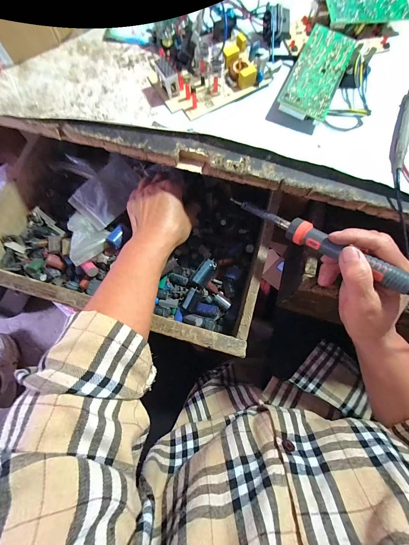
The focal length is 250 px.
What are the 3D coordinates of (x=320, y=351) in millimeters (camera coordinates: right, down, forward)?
(219, 149, 473)

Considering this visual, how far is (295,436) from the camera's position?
266 mm

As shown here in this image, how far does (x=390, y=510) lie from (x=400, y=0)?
0.536 meters

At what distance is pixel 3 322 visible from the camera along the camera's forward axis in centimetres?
100.6

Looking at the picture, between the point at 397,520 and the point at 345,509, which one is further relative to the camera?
the point at 345,509

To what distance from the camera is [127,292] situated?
25.6cm

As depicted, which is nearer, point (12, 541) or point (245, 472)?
point (12, 541)

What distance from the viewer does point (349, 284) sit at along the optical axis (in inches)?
9.12

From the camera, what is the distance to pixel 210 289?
1.242ft

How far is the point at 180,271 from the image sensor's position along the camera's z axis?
14.84 inches

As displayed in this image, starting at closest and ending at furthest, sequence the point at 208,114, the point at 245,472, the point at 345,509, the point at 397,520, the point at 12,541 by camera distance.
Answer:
the point at 12,541 → the point at 397,520 → the point at 345,509 → the point at 245,472 → the point at 208,114

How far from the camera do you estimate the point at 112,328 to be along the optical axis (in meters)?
0.230

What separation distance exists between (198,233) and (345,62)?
27.1 centimetres

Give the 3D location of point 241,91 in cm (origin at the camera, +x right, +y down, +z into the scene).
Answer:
(4.3, -21.1, 29.2)

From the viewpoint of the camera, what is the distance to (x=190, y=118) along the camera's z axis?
0.938ft

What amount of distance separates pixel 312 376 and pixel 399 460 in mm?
228

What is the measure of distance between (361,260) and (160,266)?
0.205 meters

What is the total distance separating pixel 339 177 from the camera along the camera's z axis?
10.41 inches

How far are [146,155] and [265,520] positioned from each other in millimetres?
352

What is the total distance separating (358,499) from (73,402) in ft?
0.798

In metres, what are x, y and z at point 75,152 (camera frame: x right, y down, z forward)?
(-0.209, -0.195, 0.406)

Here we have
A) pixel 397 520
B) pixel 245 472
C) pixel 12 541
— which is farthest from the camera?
pixel 245 472

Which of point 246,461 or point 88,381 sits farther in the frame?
point 246,461
